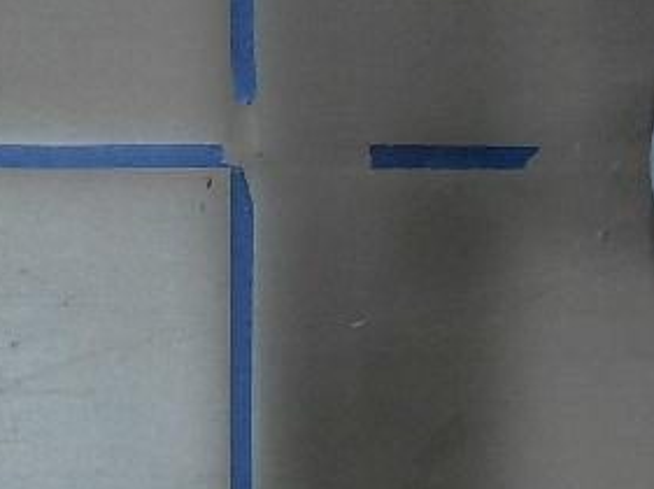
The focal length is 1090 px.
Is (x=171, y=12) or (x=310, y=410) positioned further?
(x=310, y=410)

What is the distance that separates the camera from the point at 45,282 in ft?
1.502

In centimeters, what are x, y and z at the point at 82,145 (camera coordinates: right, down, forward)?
(-10.2, -4.1, 45.2)

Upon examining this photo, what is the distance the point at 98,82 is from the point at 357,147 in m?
0.110

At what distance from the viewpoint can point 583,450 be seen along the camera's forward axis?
0.486m

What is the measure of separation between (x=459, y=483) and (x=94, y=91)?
0.232 m

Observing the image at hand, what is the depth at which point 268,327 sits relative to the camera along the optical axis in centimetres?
46.8

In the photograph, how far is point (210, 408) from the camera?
18.53 inches

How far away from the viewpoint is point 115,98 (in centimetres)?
45.0

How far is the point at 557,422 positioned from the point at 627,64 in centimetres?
15.8

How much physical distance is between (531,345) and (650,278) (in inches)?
2.34

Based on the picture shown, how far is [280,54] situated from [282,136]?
0.109 ft

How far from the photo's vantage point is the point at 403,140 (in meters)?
0.461

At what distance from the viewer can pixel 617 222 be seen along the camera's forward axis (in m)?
0.474

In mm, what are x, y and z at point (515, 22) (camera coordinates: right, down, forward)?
(78, -91, 455)

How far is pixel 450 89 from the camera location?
458 mm

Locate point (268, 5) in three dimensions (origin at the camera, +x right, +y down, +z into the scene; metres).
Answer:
(-0.024, -0.097, 0.448)

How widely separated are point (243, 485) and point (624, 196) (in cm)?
20.8

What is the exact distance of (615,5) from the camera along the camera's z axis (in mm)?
457

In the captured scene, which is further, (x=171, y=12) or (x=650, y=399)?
(x=650, y=399)

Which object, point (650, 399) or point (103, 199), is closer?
point (103, 199)
